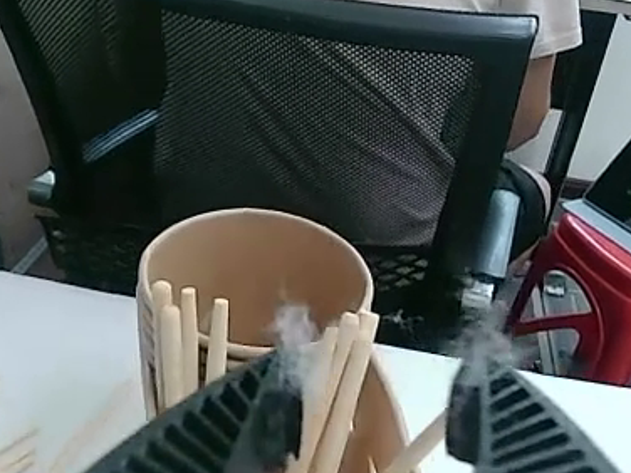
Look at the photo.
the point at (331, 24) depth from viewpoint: 0.525 m
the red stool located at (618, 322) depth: 1.139 m
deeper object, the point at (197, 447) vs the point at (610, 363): the point at (610, 363)
